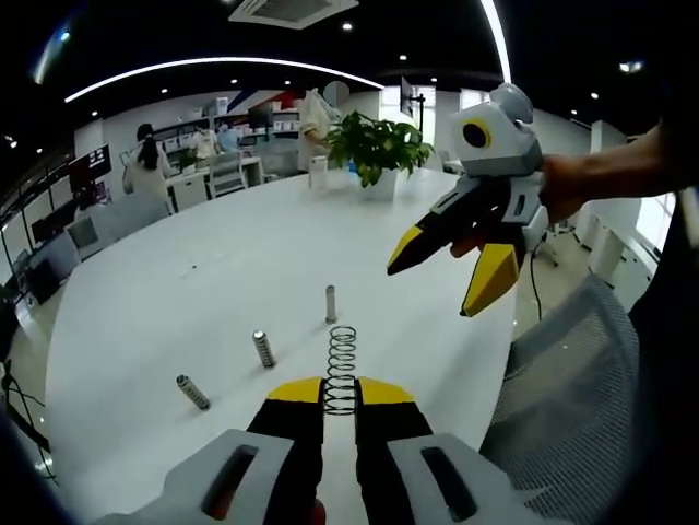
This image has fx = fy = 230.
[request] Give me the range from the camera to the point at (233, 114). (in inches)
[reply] 159.9
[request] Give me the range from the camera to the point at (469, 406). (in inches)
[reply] 7.9
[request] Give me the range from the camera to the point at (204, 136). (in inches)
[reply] 119.6
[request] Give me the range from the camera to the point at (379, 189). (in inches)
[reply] 31.1
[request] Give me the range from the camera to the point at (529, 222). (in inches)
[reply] 4.4
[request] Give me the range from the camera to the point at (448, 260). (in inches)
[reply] 18.2
